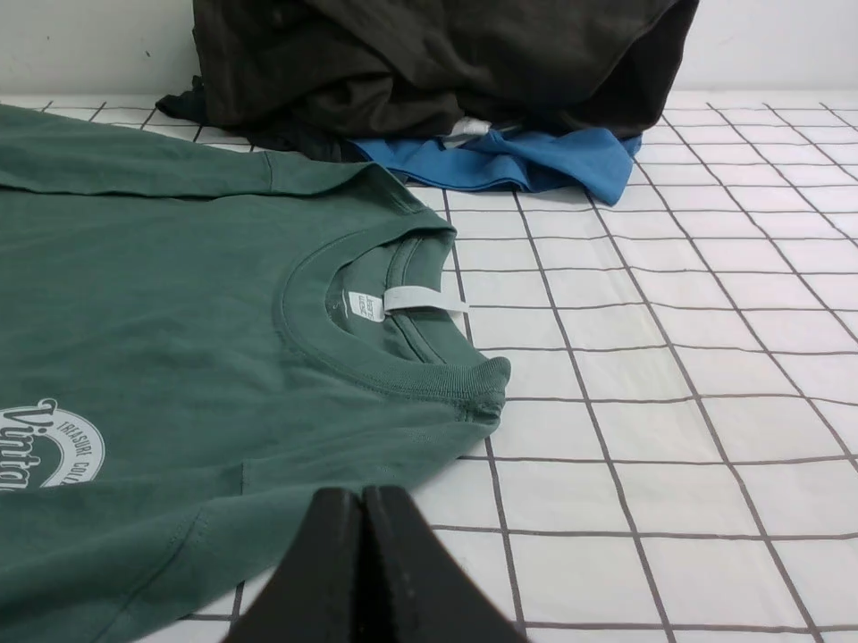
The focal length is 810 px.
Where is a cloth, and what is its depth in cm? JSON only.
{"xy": [534, 162], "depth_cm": 55.9}
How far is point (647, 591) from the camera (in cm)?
28.5
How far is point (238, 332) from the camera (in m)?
0.416
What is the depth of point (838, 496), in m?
0.321
